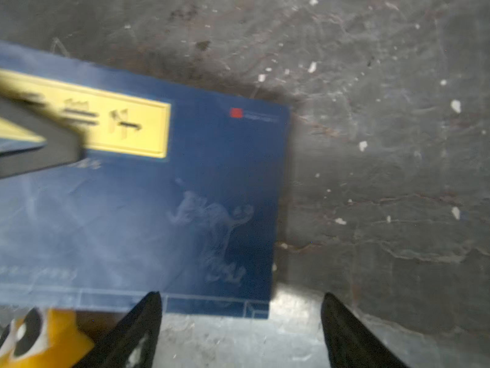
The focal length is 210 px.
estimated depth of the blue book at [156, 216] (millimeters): 127
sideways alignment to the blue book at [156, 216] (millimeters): 50 left
